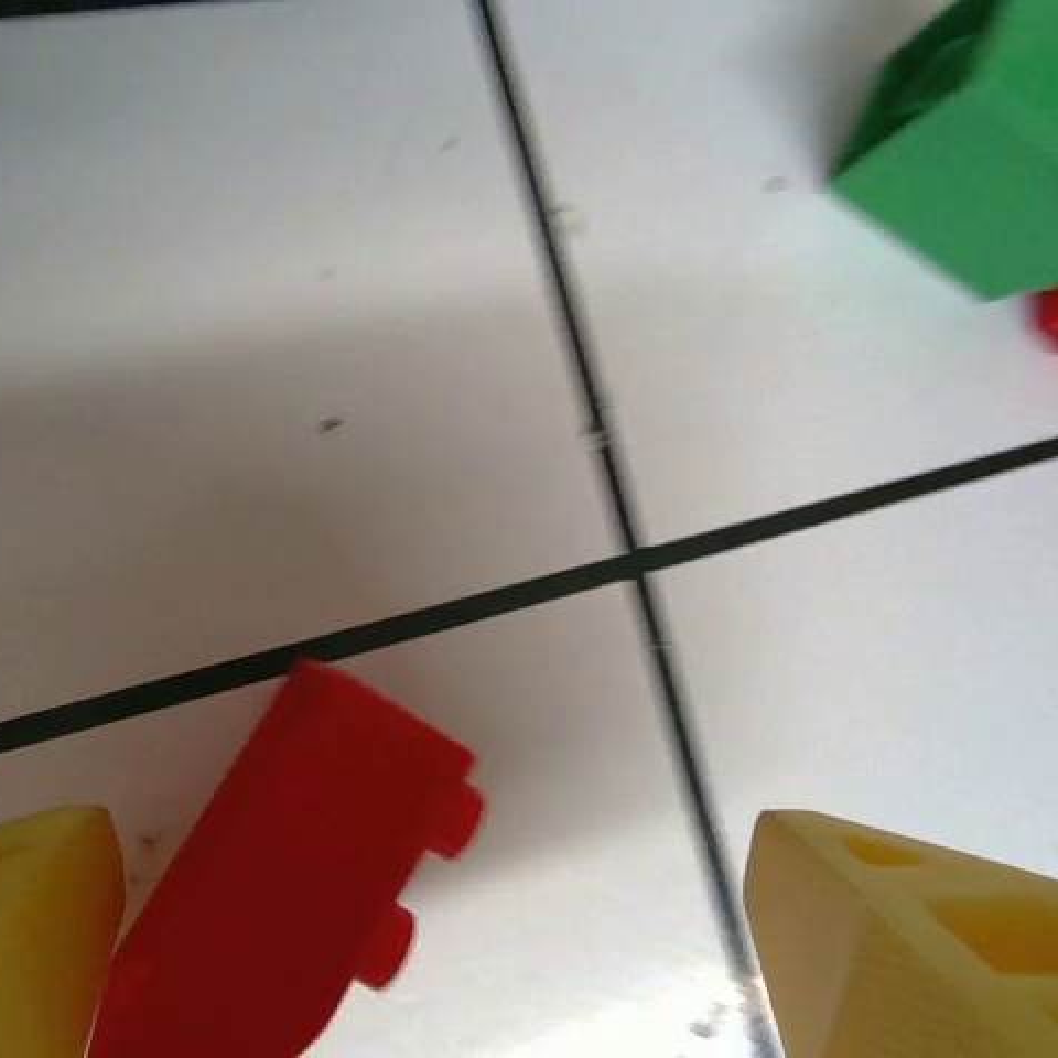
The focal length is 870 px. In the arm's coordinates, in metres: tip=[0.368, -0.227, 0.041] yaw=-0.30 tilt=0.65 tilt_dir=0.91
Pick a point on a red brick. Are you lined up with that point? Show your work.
Red brick: at (292, 871)
Going straight down, the gripper lands at: (415, 836)
Error right in the image ≈ -0.014 m
Error up in the image ≈ -0.003 m
Image right, in the arm's axes = (cos(yaw), sin(yaw)) = (cos(-0.30), sin(-0.30)) = (0.955, -0.296)
Image up, in the arm's axes = (-sin(yaw), cos(yaw)) = (0.296, 0.955)
Move = error right * image right + error up * image up = -0.014 * (0.955, -0.296) + (-0.003) * (0.296, 0.955) = (-0.014, 0.001) m
New position = tip + move = (0.368, -0.227) + (-0.014, 0.001) = (0.354, -0.226) m
Distance to move = sqrt((-0.014)^2 + 0.001^2) = 0.014 m
Lined up (within 0.02 m)? 0.014 < 0.02, so yes
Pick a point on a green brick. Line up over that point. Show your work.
Green brick: at (1010, 142)
Going straight down, the gripper lands at: (415, 836)
Error right in the image ≈ 0.089 m
Error up in the image ≈ 0.095 m
Image right, in the arm's axes = (cos(yaw), sin(yaw)) = (cos(-0.30), sin(-0.30)) = (0.955, -0.296)
Image up, in the arm's axes = (-sin(yaw), cos(yaw)) = (0.296, 0.955)
Move = error right * image right + error up * image up = 0.089 * (0.955, -0.296) + 0.095 * (0.296, 0.955) = (0.113, 0.064) m
New position = tip + move = (0.368, -0.227) + (0.113, 0.064) = (0.481, -0.163) m
Distance to move = sqrt(0.113^2 + 0.064^2) = 0.130 m
Lined up to begin with (within 0.02 m)? 0.130 >= 0.02, so no
